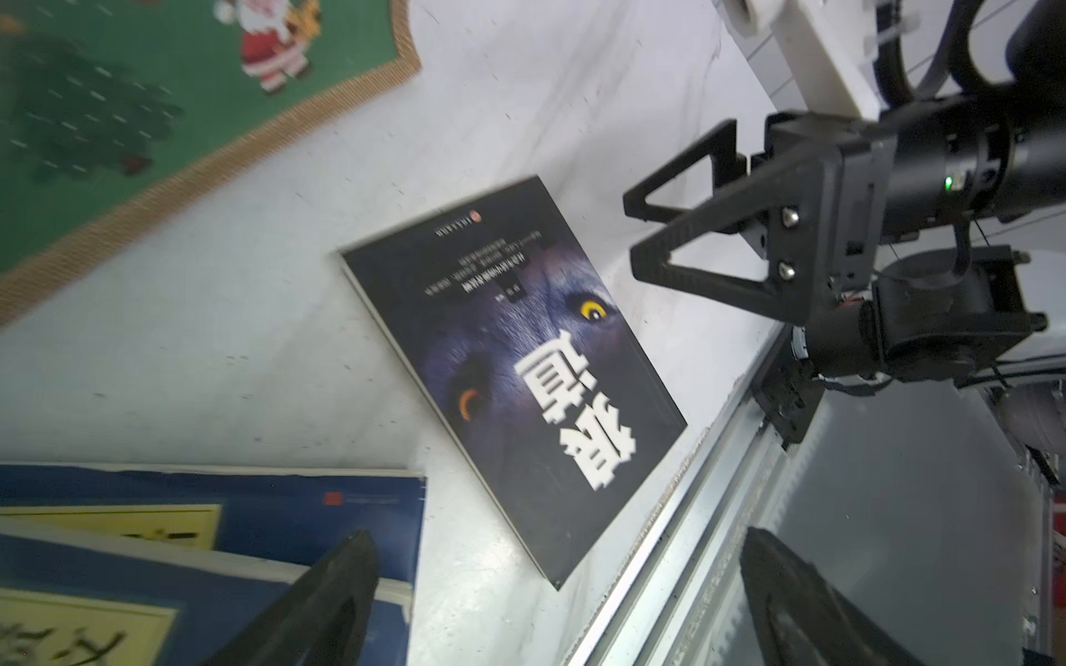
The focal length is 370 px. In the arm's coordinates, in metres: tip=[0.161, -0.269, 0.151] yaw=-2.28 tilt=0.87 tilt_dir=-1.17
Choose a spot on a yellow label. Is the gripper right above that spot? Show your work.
Yellow label: pixel (124, 625)
Going straight down, the gripper lands at: (440, 495)
Error right in the picture ≈ -0.109 m
Error up in the picture ≈ -0.029 m
Picture right, in the arm's axes = (cos(yaw), sin(yaw)) = (cos(-2.28), sin(-2.28)) = (-0.651, -0.759)
Picture up, in the arm's axes = (-sin(yaw), cos(yaw)) = (0.759, -0.651)
Move = error right × picture right + error up × picture up = -0.109 × (-0.651, -0.759) + (-0.029) × (0.759, -0.651) = (0.049, 0.102) m
Goal = tip + move = (0.161, -0.269) + (0.049, 0.102) = (0.210, -0.167) m
Length of the move = √(0.049² + 0.102²) = 0.113 m
Lined up (within 0.02 m)? 0.113 ≥ 0.02, so no
